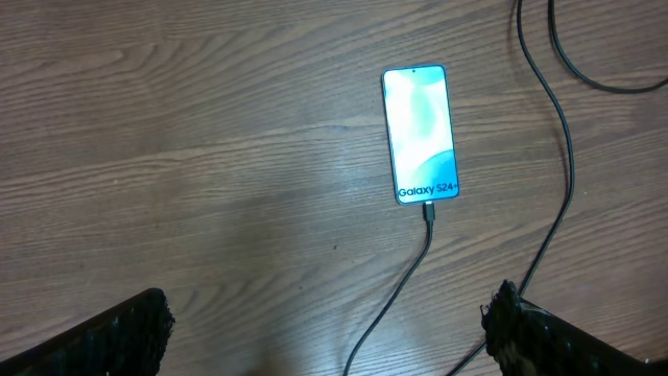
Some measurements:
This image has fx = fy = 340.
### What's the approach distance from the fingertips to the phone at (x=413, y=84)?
339 mm

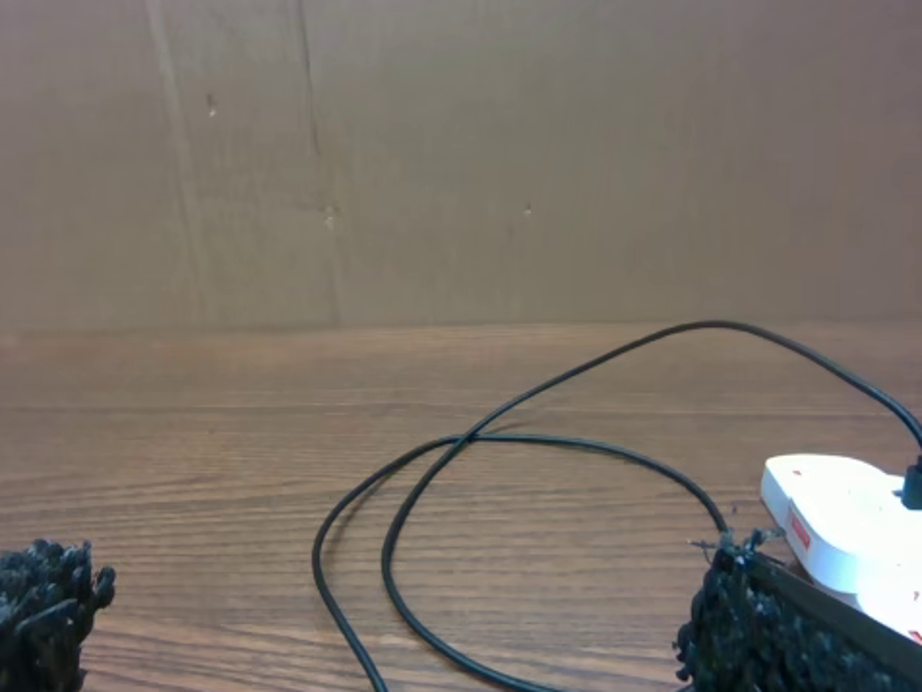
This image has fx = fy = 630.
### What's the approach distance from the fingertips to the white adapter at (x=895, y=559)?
132 mm

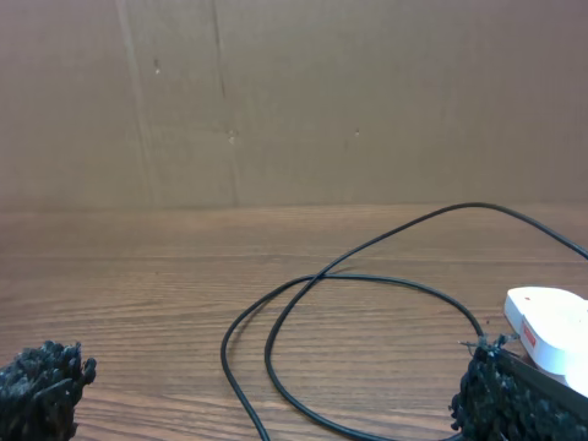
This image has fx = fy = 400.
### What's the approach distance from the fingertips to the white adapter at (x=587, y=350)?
133 mm

